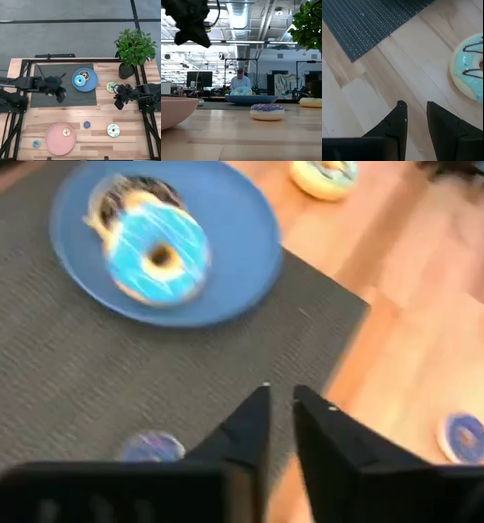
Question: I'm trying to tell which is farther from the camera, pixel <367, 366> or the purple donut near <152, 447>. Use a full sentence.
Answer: Comparing the purple donut near <152, 447> and pixel <367, 366>, the more distant object is pixel <367, 366>.

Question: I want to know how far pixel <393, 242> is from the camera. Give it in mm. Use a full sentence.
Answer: Relative to the camera, pixel <393, 242> sits at a depth of 411mm.

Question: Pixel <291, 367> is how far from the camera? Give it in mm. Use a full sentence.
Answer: The estimated depth of pixel <291, 367> from the camera is 313mm.

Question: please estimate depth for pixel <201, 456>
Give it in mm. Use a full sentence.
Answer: The range from the camera to pixel <201, 456> is 62mm.

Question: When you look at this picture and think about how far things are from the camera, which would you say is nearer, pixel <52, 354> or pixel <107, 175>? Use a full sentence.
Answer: Measured from the camera, the closer of pixel <52, 354> and pixel <107, 175> is pixel <52, 354>.

